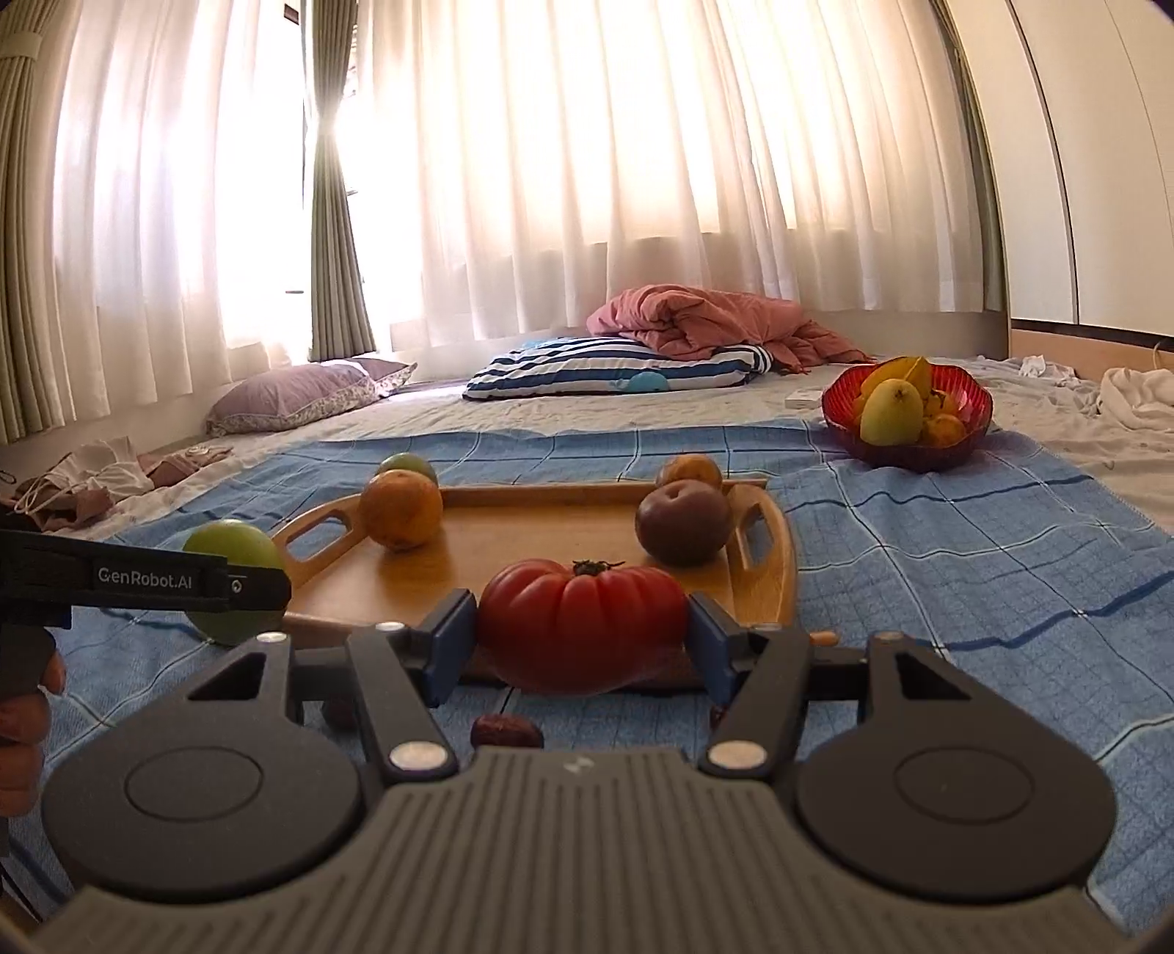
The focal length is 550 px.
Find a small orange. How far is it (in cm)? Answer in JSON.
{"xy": [401, 505], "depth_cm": 38.5}
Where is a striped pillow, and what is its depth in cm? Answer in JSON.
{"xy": [560, 365], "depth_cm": 122.8}
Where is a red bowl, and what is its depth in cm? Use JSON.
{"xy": [976, 402], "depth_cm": 51.5}
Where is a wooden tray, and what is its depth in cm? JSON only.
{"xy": [352, 584], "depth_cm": 35.6}
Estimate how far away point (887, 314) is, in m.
1.511
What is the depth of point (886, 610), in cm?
25.2
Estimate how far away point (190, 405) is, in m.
1.241
